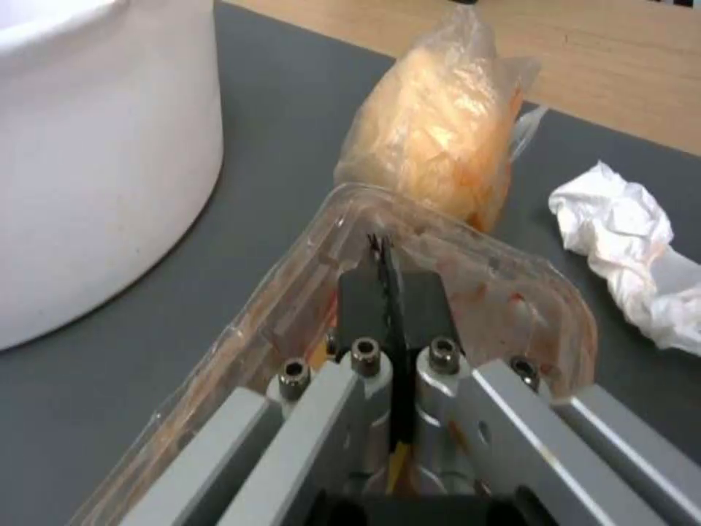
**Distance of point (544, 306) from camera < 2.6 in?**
nope

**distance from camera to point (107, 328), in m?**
0.163 m from the camera.

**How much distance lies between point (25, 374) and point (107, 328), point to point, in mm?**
Approximately 32 mm.

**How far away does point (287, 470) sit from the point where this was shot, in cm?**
Estimated at 6.2 cm.

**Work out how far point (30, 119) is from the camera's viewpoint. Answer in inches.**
Roughly 4.1 in.

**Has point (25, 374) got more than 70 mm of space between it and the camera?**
yep

